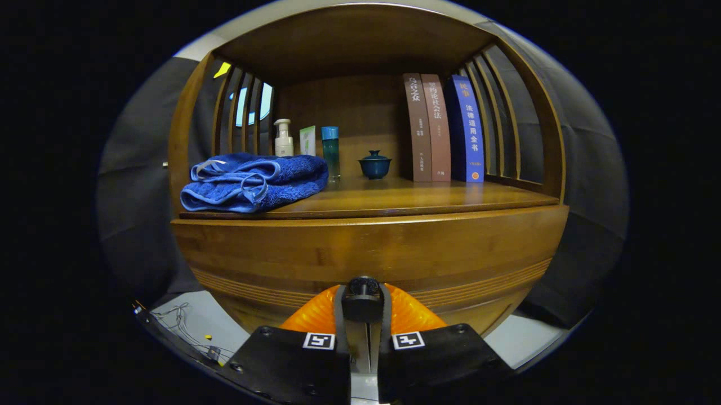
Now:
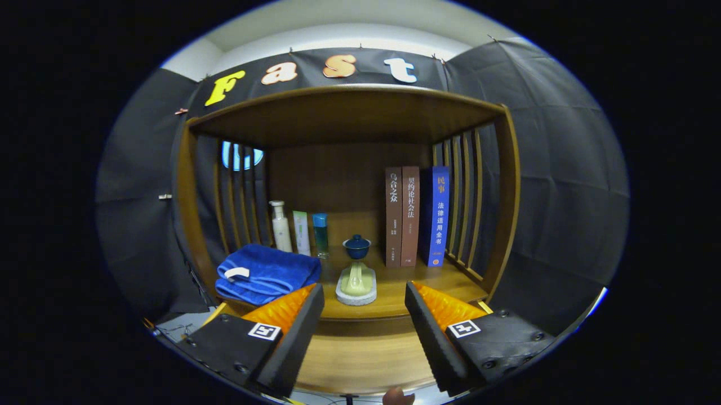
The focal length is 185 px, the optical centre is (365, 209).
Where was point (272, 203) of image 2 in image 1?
[276, 121]
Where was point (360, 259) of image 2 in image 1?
[379, 179]
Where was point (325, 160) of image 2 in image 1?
[337, 88]
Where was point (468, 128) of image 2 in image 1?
[476, 52]
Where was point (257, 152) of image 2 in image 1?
[266, 88]
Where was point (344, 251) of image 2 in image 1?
[359, 175]
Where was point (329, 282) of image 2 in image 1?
[342, 191]
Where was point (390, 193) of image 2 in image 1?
[411, 93]
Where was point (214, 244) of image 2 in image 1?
hidden
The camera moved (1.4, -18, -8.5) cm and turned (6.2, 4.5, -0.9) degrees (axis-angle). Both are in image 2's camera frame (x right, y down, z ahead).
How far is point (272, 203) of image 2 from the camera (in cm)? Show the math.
Same point in image 1: (276, 121)
Lens distortion: too large to triangulate
Estimated depth ~ 43.8 cm
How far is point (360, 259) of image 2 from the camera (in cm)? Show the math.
Same point in image 1: (379, 179)
Lens distortion: too large to triangulate
Estimated depth ~ 47.2 cm
